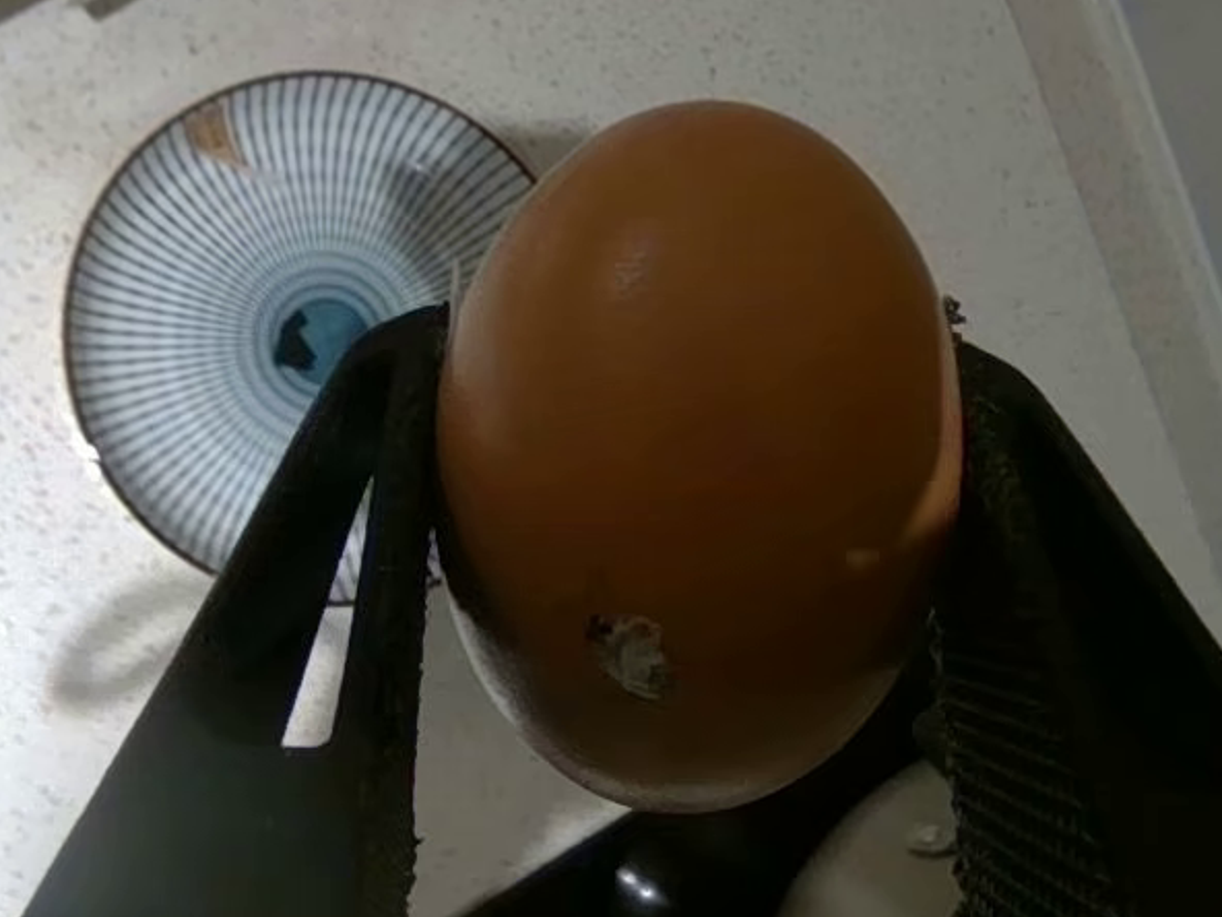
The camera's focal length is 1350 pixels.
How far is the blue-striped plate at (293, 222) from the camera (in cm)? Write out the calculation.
Actual span ≈ 15.4 cm
Edge pixels: (98, 449), (408, 90)
Span in the image = sqrt((408 - 98)^2 + (449 - 90)^2) = 474 px
Distance from the camera = focal length * actual span / span in the image = 1350 * 15.4 / 474 = 43.9 cm
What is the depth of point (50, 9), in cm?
42.5
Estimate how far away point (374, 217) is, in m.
0.448
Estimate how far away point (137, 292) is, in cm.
42.8
